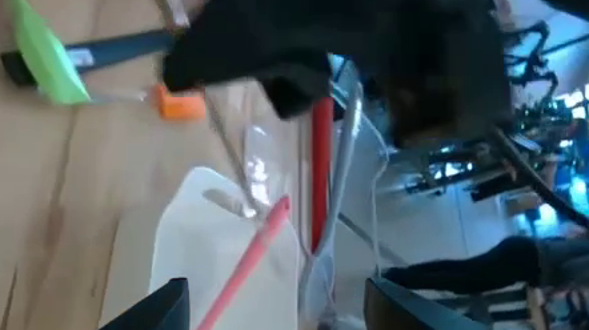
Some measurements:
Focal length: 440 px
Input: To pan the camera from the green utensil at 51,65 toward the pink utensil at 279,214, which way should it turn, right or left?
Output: right
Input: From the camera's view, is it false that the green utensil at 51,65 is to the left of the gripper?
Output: no
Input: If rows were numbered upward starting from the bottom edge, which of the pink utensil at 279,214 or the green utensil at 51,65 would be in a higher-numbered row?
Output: the green utensil
